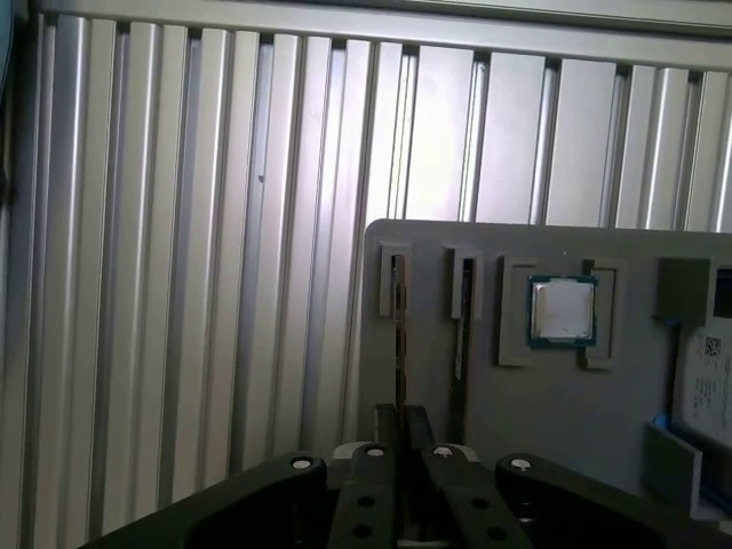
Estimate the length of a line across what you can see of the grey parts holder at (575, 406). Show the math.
True size ~ 16.9 cm
Opposite edges: (361, 349), (672, 363)
Apparent size = sqrt((672 - 361)**2 + (363 - 349)**2) = 311 px
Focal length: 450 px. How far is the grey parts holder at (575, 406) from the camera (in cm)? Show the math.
Distance from the camera = focal length * true size / apparent size = 450 * 16.9 / 311 = 24.5 cm
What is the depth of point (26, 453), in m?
0.258
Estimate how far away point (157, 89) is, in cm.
24.7
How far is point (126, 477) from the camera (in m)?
0.257
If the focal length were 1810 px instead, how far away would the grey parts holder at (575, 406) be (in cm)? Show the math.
Distance from the camera = focal length * true size / apparent size = 1810 * 16.9 / 311 = 98.4 cm
